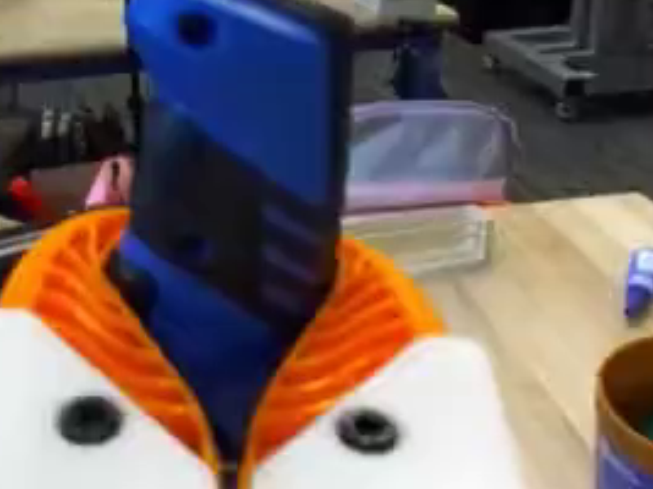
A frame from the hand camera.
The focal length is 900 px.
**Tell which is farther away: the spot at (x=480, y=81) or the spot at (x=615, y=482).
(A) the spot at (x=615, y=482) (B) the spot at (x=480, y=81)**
B

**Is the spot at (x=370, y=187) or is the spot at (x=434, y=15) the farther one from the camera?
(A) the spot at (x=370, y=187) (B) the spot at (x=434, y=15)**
B

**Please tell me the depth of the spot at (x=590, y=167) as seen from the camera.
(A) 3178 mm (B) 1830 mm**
A

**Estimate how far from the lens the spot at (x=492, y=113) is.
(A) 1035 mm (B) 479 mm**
A

